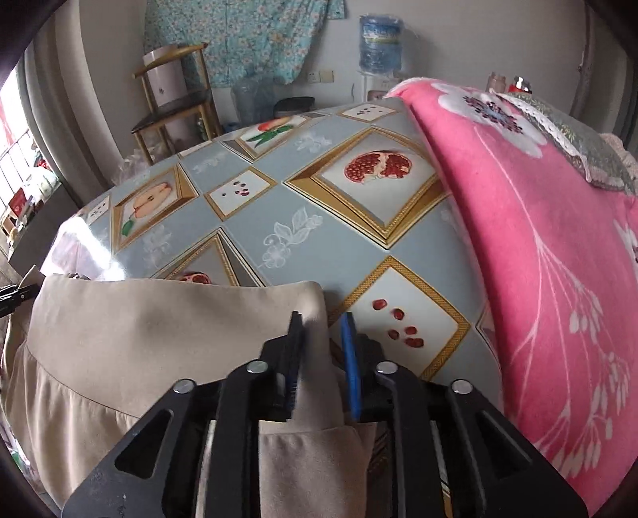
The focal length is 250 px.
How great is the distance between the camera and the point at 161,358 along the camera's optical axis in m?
0.105

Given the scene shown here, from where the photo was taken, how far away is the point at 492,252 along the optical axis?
160 mm

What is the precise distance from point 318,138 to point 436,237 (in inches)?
7.56

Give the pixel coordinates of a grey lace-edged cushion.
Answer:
(577, 139)

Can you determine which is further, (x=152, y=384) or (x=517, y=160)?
(x=517, y=160)

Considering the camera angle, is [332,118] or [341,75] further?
[341,75]

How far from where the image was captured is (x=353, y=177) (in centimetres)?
20.3

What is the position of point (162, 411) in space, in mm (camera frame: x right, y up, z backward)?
(-49, -46, -51)

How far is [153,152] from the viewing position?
3.530ft

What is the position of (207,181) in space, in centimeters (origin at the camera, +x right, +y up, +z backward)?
(-14.3, 9.5, -26.3)

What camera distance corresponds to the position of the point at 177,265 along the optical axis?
0.616 feet

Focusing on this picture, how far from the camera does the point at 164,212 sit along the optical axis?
23.9 cm

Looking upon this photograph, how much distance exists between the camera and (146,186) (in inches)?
11.14

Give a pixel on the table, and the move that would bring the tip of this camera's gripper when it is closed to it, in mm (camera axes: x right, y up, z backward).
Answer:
(339, 222), offset (9, 63, -45)

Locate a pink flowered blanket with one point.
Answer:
[538,238]

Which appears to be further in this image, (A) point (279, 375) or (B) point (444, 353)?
(B) point (444, 353)

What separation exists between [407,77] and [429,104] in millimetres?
1251

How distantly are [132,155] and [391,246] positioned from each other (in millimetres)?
1607

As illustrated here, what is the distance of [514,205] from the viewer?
0.540 feet

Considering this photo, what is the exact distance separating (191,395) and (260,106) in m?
1.554
